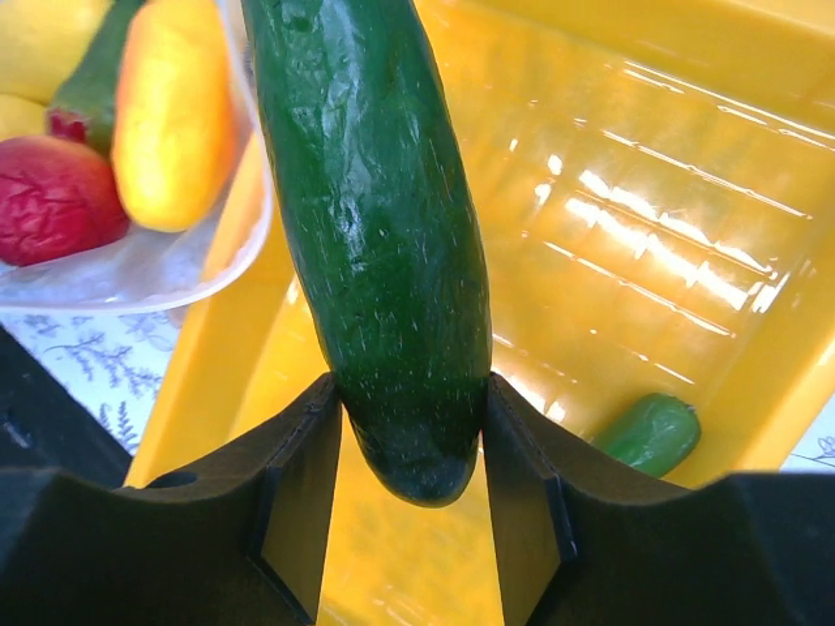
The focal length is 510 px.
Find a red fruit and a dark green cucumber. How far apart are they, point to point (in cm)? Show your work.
Red fruit: pixel (61, 209), depth ≈ 23.1 cm
Dark green cucumber: pixel (379, 214), depth ≈ 10.7 cm
Gap in the image plane ≈ 15.7 cm
Depth gap = 23.1 − 10.7 = 12.4 cm
Distance = √(gap in the image plane² + depth gap²) = √(15.7² + 12.4²) = 20.0 cm
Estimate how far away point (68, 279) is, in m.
0.234
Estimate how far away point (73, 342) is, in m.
0.369
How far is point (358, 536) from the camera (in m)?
0.299
